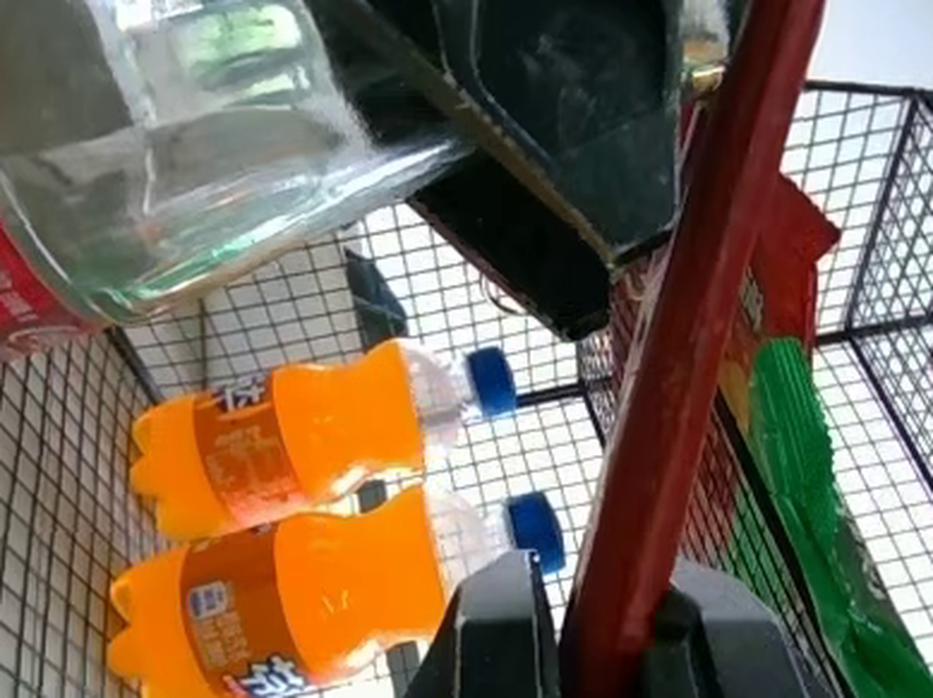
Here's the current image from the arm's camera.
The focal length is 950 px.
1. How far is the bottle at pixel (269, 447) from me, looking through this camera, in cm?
Roughly 38.0 cm.
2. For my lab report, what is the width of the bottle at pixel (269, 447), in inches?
Roughly 2.2 in.
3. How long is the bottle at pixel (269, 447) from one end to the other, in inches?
Roughly 6.4 in.
